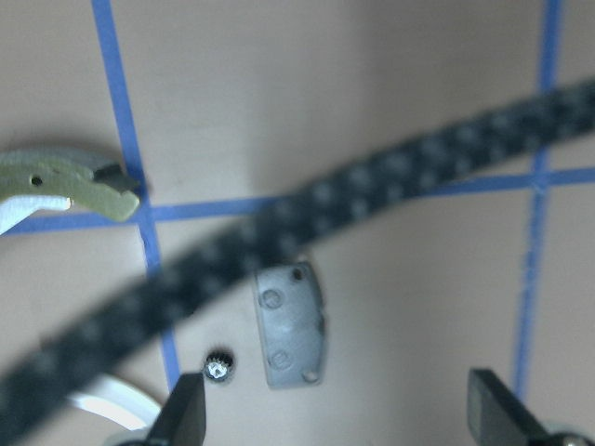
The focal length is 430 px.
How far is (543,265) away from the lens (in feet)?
0.909

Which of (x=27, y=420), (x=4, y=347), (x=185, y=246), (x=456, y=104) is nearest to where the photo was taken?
(x=27, y=420)

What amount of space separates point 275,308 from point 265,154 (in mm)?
96

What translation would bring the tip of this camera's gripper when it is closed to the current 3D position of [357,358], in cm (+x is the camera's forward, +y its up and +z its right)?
(13.6, -3.4, 2.7)

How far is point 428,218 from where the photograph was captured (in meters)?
0.267

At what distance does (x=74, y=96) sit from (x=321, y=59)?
5.56 inches

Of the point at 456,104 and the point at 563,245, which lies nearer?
the point at 456,104

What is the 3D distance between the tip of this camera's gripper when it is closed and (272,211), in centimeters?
12.6

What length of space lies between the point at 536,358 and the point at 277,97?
248 mm

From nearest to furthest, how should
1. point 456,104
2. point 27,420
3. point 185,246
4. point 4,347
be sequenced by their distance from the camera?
point 27,420, point 456,104, point 185,246, point 4,347

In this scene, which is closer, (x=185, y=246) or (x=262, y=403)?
(x=185, y=246)

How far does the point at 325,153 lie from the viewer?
25.5 cm

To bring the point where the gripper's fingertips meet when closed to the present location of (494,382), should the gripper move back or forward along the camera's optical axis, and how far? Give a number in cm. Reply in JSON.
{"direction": "back", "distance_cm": 2.8}

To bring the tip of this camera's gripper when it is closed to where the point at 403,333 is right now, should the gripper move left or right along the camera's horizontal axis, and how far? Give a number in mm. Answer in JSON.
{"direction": "right", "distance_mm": 58}

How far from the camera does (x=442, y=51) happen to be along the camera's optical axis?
239mm

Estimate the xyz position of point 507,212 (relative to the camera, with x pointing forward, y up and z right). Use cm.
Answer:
(26.6, 0.8, 12.8)

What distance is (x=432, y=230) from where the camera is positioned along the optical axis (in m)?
0.270

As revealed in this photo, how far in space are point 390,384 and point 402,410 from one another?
0.024 meters

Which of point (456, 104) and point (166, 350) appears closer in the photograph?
point (456, 104)

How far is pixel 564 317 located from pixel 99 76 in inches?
12.92

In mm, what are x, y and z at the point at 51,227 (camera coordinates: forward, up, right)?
(268, -2, -155)

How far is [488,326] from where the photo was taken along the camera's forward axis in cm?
29.0

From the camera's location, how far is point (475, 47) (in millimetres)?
238

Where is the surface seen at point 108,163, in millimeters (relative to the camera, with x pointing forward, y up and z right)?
(247, 35, -110)

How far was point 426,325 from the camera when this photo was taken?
290 millimetres

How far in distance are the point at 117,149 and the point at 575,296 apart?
0.305m

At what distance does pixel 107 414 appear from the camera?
0.276m
